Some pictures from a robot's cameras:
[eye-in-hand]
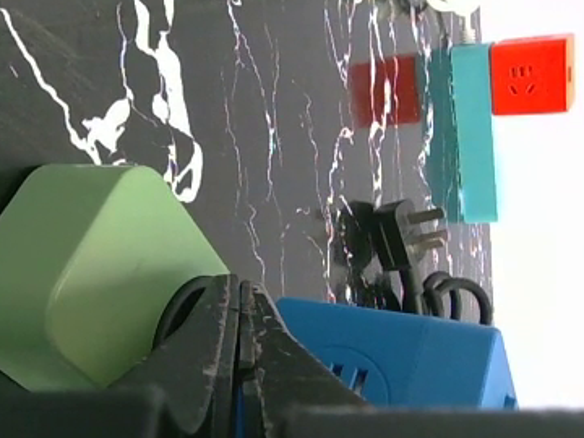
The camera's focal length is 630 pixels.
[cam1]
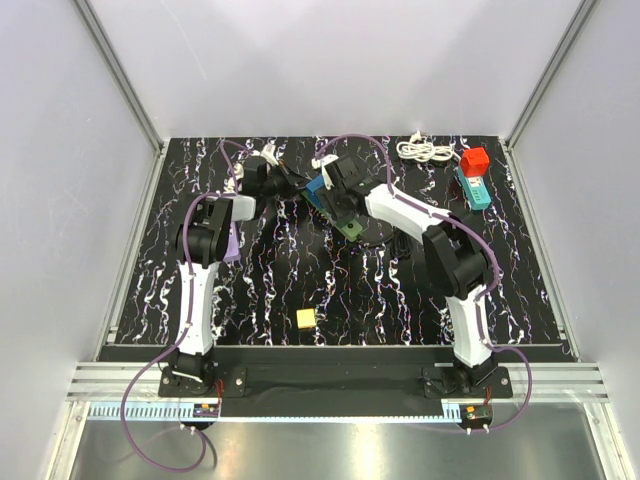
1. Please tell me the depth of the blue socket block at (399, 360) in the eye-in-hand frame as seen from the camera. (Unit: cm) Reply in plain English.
The depth of the blue socket block at (399, 360) in the eye-in-hand frame is 14.6 centimetres.
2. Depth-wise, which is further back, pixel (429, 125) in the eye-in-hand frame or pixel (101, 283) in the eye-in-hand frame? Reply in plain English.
Looking at pixel (429, 125) in the eye-in-hand frame and pixel (101, 283) in the eye-in-hand frame, the one further back is pixel (429, 125) in the eye-in-hand frame.
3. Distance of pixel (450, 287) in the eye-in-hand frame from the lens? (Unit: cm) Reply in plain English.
The distance from the camera to pixel (450, 287) in the eye-in-hand frame is 43.8 centimetres.
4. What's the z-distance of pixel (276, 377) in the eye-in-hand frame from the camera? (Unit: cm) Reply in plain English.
Along the camera's viewing axis, pixel (276, 377) in the eye-in-hand frame is 8.7 centimetres out.
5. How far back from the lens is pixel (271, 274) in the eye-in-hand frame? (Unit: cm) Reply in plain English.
Seen from the camera, pixel (271, 274) in the eye-in-hand frame lies at a depth of 24.8 centimetres.
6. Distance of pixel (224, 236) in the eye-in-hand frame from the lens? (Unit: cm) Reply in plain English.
The camera sees pixel (224, 236) in the eye-in-hand frame at a depth of 21.7 centimetres.
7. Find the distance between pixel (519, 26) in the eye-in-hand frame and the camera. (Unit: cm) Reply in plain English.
Pixel (519, 26) in the eye-in-hand frame is at a depth of 71.2 centimetres.
